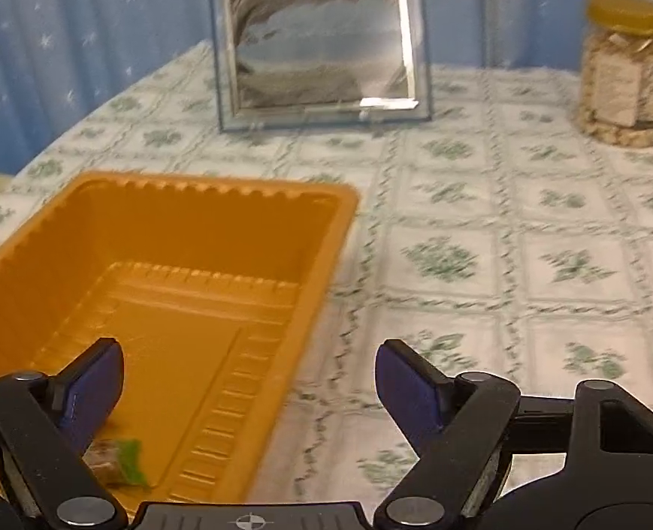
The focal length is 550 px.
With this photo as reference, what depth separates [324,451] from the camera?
275mm

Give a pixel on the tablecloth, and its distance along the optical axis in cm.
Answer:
[515,221], 41.7 cm

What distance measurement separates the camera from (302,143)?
1.809 ft

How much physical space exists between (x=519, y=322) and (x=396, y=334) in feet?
0.258

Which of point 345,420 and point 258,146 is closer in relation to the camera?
point 345,420

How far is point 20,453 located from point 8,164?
1.247 metres

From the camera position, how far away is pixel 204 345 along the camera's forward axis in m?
0.338

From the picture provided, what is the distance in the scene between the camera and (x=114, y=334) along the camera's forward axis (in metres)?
0.348

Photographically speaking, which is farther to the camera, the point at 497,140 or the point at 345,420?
the point at 497,140

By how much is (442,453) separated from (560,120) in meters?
0.573

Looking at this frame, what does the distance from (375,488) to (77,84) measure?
0.911 meters

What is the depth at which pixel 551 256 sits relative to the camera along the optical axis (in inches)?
15.08

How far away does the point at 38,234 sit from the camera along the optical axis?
34.1cm

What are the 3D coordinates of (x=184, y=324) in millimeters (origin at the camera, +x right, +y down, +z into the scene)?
(-91, 39, 354)

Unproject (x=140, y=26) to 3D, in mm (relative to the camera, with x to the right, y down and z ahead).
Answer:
(-301, -392, 830)

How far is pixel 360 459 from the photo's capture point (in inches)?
10.65

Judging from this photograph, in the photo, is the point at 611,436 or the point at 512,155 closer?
the point at 611,436

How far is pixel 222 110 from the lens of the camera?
0.551m
